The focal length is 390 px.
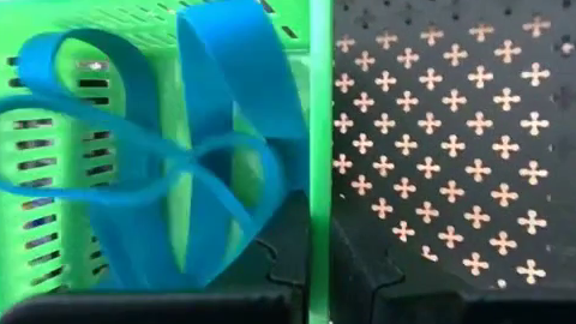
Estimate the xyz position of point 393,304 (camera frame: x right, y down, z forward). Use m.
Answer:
(0.015, 0.020, 0.058)

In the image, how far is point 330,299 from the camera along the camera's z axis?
9.2cm

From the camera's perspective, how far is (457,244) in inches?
5.48

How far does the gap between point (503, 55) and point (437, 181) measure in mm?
48

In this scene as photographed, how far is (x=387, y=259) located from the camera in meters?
0.069

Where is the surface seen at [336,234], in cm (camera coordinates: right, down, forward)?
(1.0, 1.5, 8.3)

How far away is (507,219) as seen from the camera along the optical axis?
0.132 m

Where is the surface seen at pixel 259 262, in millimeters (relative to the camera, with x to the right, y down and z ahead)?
(-5, 17, 67)

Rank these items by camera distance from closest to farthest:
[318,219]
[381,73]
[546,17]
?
[318,219] < [546,17] < [381,73]

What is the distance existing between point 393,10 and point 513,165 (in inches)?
2.71

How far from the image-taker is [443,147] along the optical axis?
0.140 metres

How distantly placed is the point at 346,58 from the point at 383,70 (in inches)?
0.62

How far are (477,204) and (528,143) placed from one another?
1.02 inches

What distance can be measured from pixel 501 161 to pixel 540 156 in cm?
1.1

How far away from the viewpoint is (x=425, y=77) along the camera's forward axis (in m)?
0.141

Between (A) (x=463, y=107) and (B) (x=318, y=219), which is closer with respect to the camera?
(B) (x=318, y=219)

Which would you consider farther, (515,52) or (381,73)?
(381,73)

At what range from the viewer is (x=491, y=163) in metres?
0.134

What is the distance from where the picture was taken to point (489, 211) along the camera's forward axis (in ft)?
0.441

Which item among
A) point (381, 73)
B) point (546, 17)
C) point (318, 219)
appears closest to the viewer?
point (318, 219)

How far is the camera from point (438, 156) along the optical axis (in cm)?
14.1

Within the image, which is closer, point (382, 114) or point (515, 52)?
point (515, 52)

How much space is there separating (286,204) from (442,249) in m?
0.075
